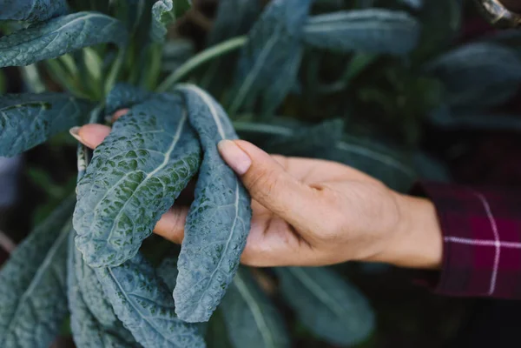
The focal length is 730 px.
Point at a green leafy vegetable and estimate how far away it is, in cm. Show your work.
Location: (210, 216)
Opposite edges: (207, 320), (214, 101)
Size in the image = √((214 - 207)² + (320 - 101)²) = 219 px
Real size ≈ 11.1 cm
Distance = focal length · real size / size in the image = 730 · 11.1 / 219 = 37.0 cm
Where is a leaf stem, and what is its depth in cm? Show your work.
Location: (201, 61)
Opposite edges: (155, 89), (245, 36)
Size in the image = √((245 - 155)² + (89 - 36)²) = 104 px
Real size ≈ 7.3 cm
Distance = focal length · real size / size in the image = 730 · 7.3 / 104 = 51.2 cm
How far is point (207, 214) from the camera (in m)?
0.368
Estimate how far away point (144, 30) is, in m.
0.460
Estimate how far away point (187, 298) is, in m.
0.355
